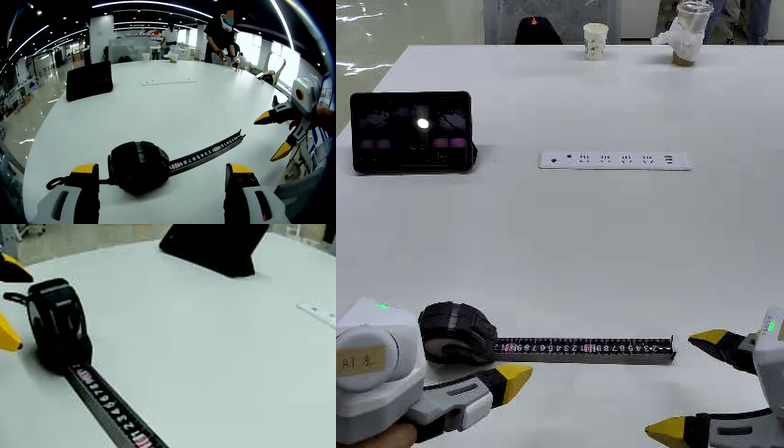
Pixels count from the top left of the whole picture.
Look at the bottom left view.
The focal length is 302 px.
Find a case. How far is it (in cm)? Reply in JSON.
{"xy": [56, 321], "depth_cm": 27.9}
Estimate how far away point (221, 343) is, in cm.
35.2
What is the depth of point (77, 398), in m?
0.280
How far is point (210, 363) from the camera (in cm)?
32.2
